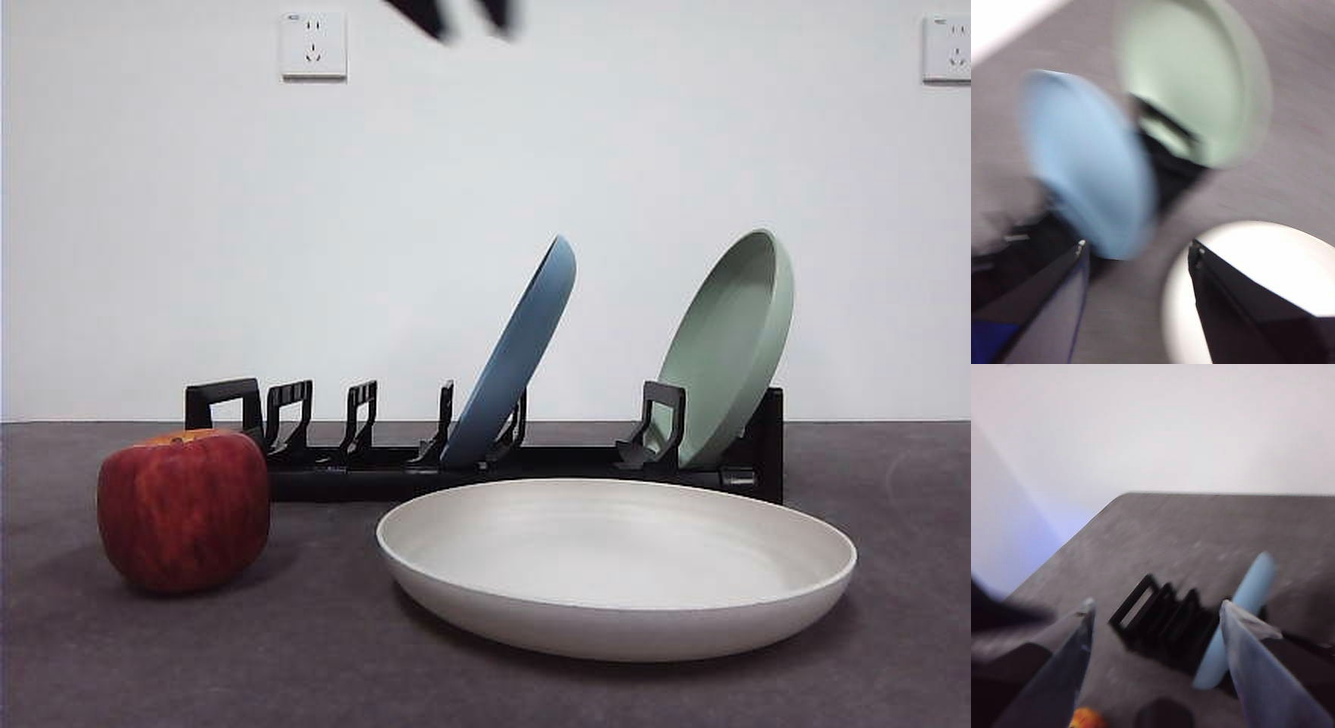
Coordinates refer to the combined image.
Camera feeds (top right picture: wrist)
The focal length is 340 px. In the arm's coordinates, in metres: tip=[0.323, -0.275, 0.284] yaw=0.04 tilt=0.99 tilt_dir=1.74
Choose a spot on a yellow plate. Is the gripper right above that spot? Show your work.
Yellow plate: at (1294, 265)
Where the gripper would land: (1193, 362)
Error right in the picture ≈ 0.119 m
Error up in the picture ≈ 0.087 m
Picture right, in the arm's axes = (cos(yaw), sin(yaw)) = (cos(0.04), sin(0.04)) = (0.999, 0.040)
Picture up, in the arm's axes = (-sin(yaw), cos(yaw)) = (-0.040, 0.999)
Move = error right × picture right + error up × picture up = 0.119 × (0.999, 0.040) + 0.087 × (-0.040, 0.999) = (0.115, 0.092) m
Target = tip + move = (0.323, -0.275) + (0.115, 0.092) = (0.438, -0.183) m
Distance to move = √(0.115² + 0.092²) = 0.147 m
Lined up (within 0.02 m)? 0.147 ≥ 0.02, so no
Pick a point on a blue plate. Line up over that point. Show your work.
Blue plate: at (1089, 160)
Where the gripper would land: (1193, 362)
Error right in the picture ≈ -0.096 m
Error up in the picture ≈ 0.204 m
Picture right, in the arm's axes = (cos(yaw), sin(yaw)) = (cos(0.04), sin(0.04)) = (0.999, 0.040)
Picture up, in the arm's axes = (-sin(yaw), cos(yaw)) = (-0.040, 0.999)
Move = error right × picture right + error up × picture up = -0.096 × (0.999, 0.040) + 0.204 × (-0.040, 0.999) = (-0.104, 0.200) m
Target = tip + move = (0.323, -0.275) + (-0.104, 0.200) = (0.219, -0.075) m
Distance to move = √((-0.104)² + 0.200²) = 0.225 m
Already lined up (within 0.02 m)? 0.225 ≥ 0.02, so no
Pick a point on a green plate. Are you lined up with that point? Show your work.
Green plate: at (1194, 75)
Where the gripper would land: (1193, 362)
Error right in the picture ≈ 0.040 m
Error up in the picture ≈ 0.292 m
Picture right, in the arm's axes = (cos(yaw), sin(yaw)) = (cos(0.04), sin(0.04)) = (0.999, 0.040)
Picture up, in the arm's axes = (-sin(yaw), cos(yaw)) = (-0.040, 0.999)
Move = error right × picture right + error up × picture up = 0.040 × (0.999, 0.040) + 0.292 × (-0.040, 0.999) = (0.028, 0.293) m
Target = tip + move = (0.323, -0.275) + (0.028, 0.293) = (0.351, 0.018) m
Distance to move = √(0.028² + 0.293²) = 0.294 m
Lined up (within 0.02 m)? 0.294 ≥ 0.02, so no
